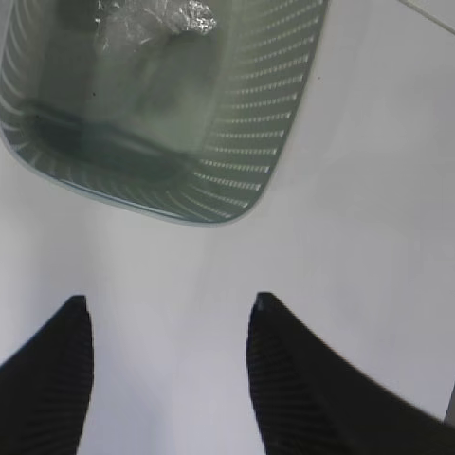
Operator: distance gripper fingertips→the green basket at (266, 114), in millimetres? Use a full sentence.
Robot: The green basket at (266, 114) sits 195 mm from the gripper's fingertips.
